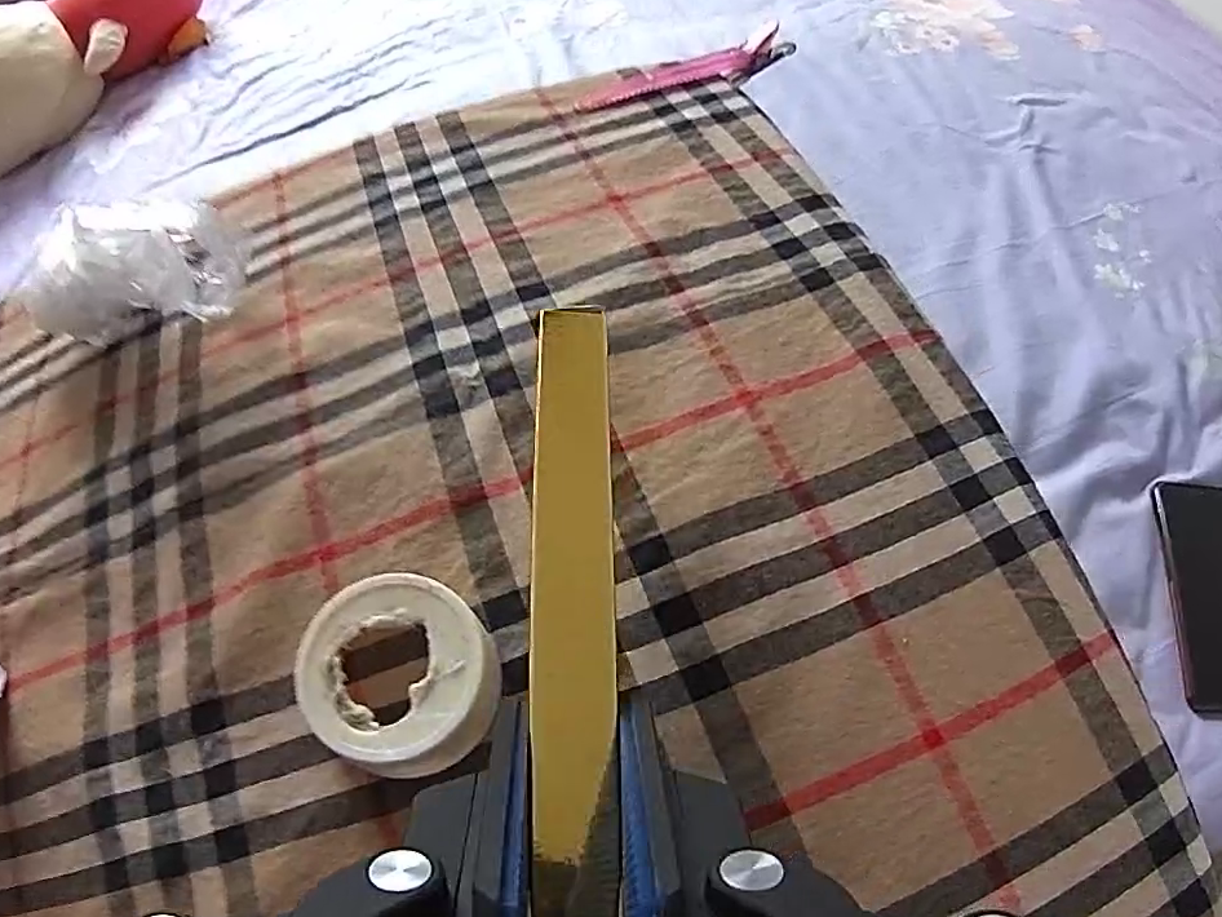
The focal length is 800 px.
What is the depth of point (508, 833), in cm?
8.7
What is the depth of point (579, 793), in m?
0.103
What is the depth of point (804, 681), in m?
0.145
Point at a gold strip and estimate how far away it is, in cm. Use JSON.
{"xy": [574, 789], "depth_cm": 10.3}
